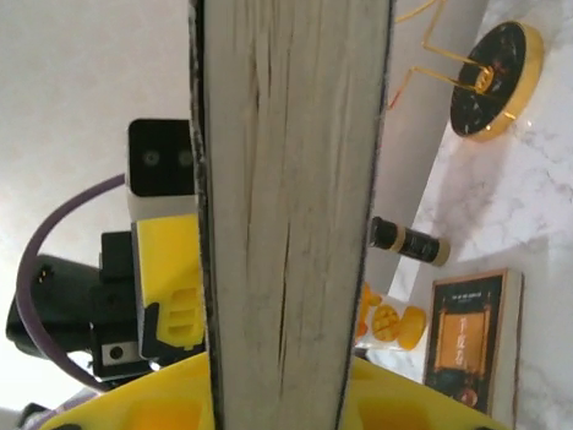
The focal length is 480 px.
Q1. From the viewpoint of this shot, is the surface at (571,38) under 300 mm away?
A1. No.

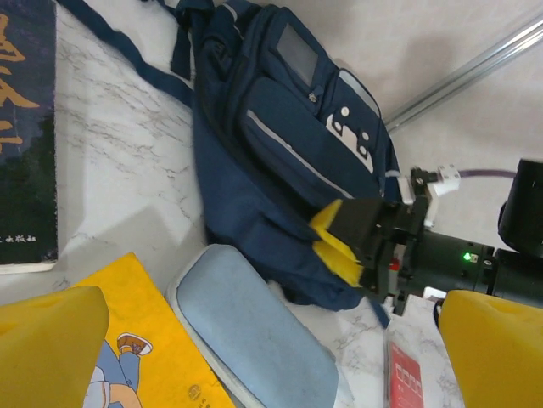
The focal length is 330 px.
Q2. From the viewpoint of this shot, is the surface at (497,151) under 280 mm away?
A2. No.

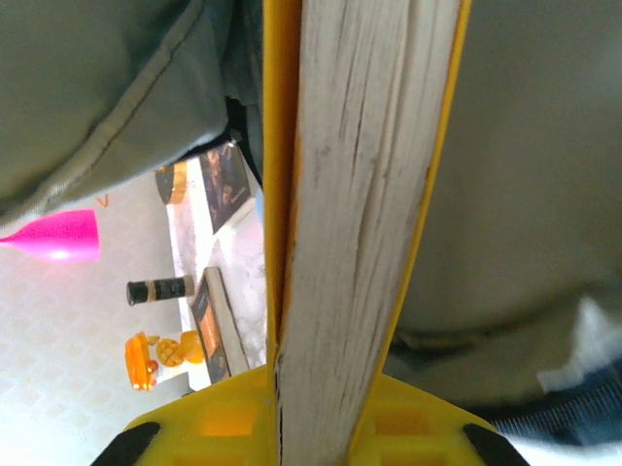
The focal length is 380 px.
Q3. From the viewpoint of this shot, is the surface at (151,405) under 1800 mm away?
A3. Yes.

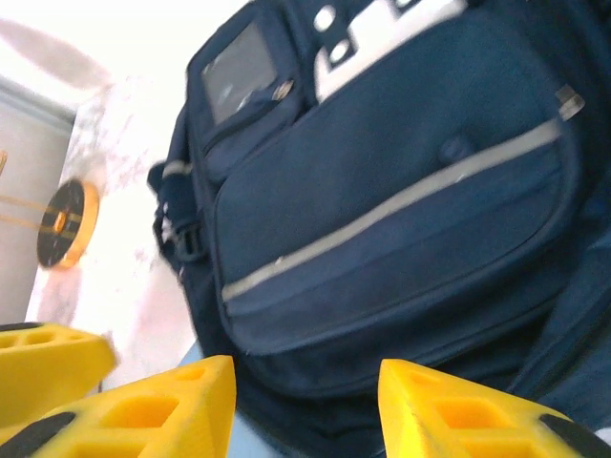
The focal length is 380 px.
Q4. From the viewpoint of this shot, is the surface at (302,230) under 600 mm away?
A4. Yes.

